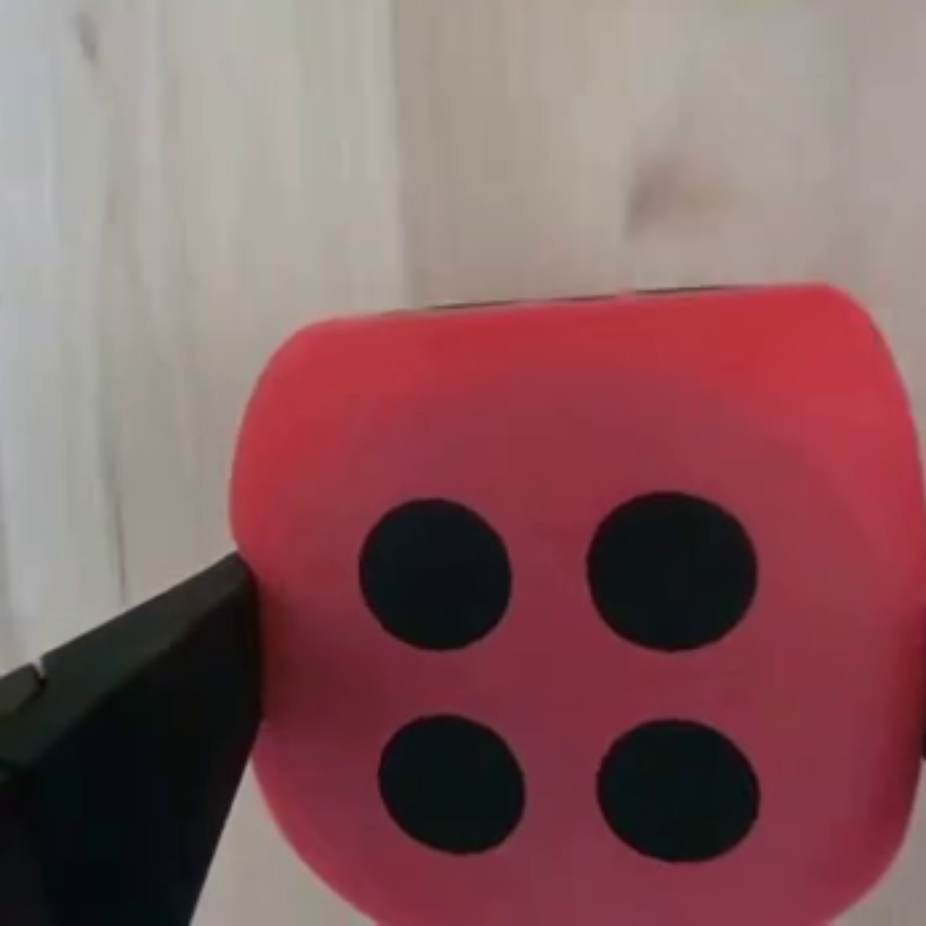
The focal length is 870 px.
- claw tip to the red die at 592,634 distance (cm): 1.4
